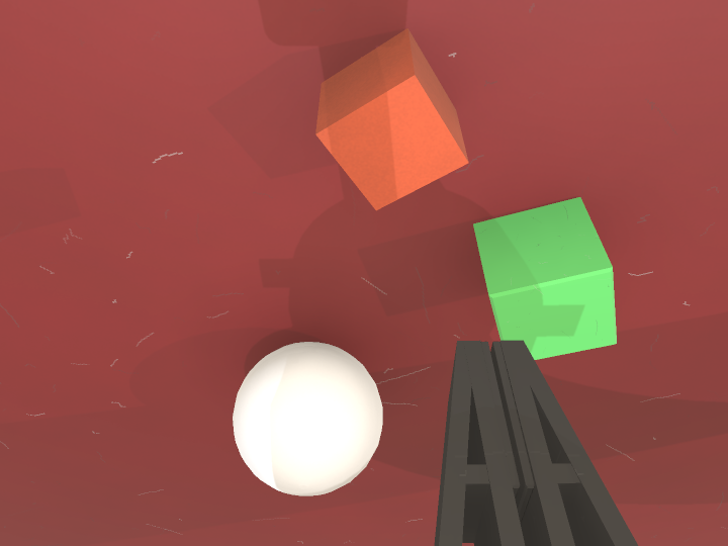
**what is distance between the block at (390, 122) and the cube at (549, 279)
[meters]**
About 0.066 m.

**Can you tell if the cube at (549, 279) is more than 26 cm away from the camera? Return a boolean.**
False

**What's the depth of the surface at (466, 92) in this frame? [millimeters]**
About 164 mm.

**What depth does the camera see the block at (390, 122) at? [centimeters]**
About 14.0 cm.

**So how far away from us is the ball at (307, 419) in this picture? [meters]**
About 0.196 m.

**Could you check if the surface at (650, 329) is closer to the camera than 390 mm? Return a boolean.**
True

